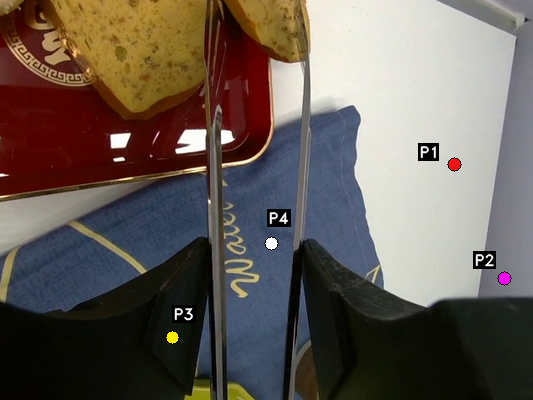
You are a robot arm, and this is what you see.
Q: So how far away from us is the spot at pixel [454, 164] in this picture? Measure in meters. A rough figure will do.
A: 0.43 metres
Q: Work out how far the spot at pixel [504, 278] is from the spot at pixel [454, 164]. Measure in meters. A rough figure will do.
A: 0.27 metres
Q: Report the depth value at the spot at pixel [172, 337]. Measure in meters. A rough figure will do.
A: 0.09 metres
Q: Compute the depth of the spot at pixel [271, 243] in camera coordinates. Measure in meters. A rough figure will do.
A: 0.27 metres
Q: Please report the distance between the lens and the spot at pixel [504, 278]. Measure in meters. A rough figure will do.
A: 0.55 metres
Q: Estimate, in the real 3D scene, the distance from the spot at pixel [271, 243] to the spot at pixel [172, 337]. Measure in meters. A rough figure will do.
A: 0.19 metres
